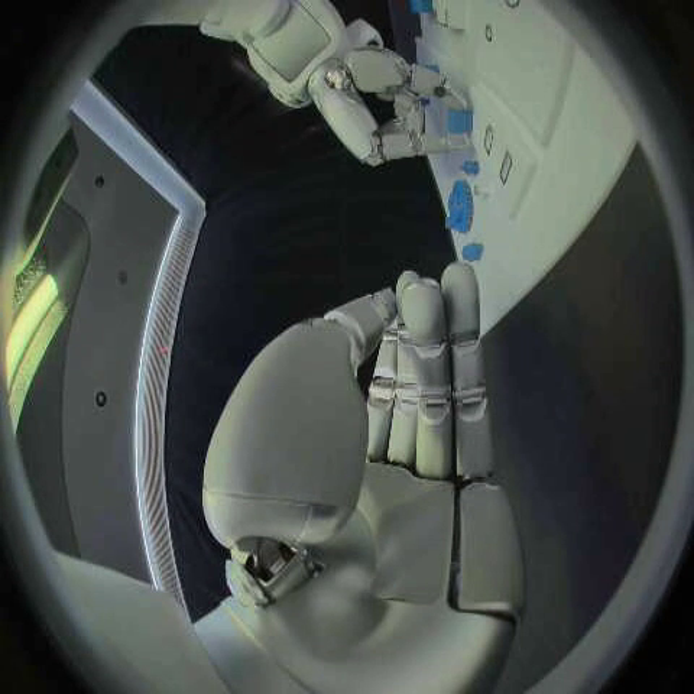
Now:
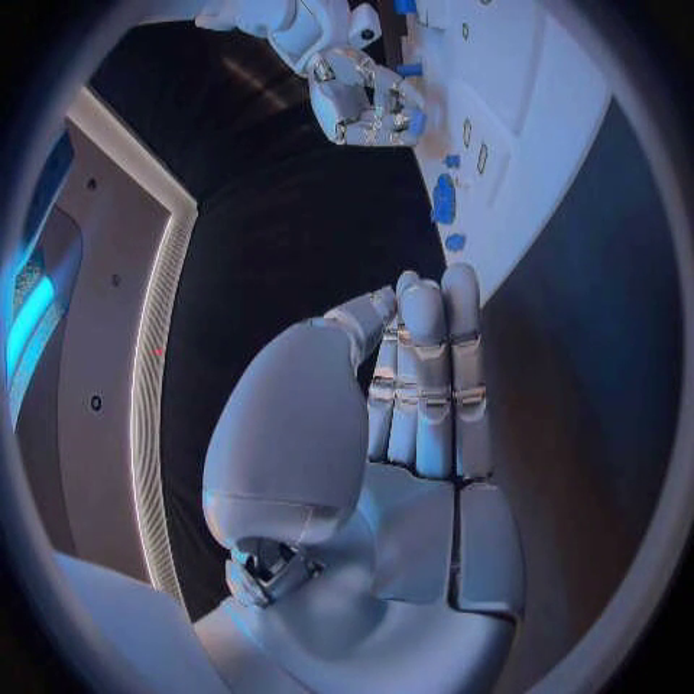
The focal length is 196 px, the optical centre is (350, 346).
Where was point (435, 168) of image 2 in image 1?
[451, 173]
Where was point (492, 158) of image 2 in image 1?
[516, 168]
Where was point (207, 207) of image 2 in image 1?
[215, 206]
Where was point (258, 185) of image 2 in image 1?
[266, 186]
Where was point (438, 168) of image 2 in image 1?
[455, 173]
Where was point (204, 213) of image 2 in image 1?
[212, 212]
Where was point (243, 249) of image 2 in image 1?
[251, 249]
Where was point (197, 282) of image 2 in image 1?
[204, 281]
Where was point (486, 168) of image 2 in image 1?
[509, 178]
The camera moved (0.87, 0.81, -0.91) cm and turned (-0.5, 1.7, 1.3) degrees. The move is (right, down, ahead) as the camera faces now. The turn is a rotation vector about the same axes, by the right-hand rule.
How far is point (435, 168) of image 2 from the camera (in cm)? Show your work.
In image 1: (451, 173)
Lens distortion: too large to triangulate
Estimated depth ≈ 24.9 cm
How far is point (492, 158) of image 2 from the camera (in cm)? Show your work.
In image 1: (516, 168)
Lens distortion: too large to triangulate
Estimated depth ≈ 11.0 cm
